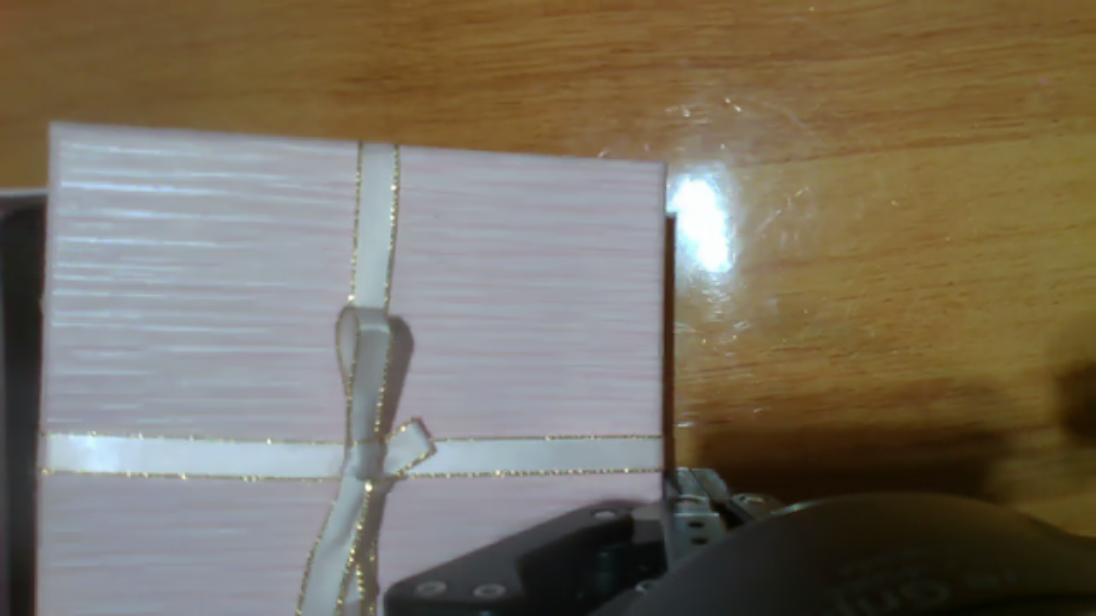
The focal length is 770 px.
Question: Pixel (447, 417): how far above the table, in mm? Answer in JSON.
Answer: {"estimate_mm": 113}

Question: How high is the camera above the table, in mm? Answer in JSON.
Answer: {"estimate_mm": 262}

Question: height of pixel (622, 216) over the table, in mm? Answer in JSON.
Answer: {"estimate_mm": 100}

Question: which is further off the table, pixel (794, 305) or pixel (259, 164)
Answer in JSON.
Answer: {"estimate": "pixel (259, 164)"}

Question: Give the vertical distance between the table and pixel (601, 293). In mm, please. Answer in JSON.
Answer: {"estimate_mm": 102}

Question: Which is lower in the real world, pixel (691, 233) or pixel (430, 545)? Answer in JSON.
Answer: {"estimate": "pixel (691, 233)"}

